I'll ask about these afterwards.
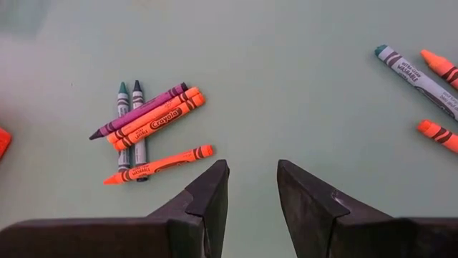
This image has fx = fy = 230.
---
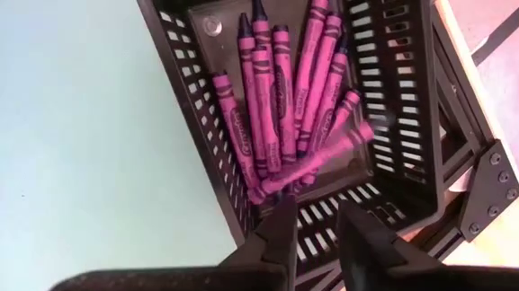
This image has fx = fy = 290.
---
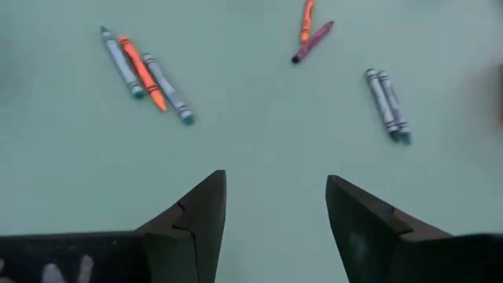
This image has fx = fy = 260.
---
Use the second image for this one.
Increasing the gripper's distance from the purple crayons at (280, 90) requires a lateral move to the right.
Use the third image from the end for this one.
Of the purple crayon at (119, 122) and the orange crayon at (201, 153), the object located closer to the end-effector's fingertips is the orange crayon.
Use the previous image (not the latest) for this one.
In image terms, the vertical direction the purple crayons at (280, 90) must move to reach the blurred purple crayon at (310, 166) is down.
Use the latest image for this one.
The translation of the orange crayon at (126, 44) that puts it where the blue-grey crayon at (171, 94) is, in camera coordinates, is 0.046 m right, 0.049 m down and 0.011 m back.
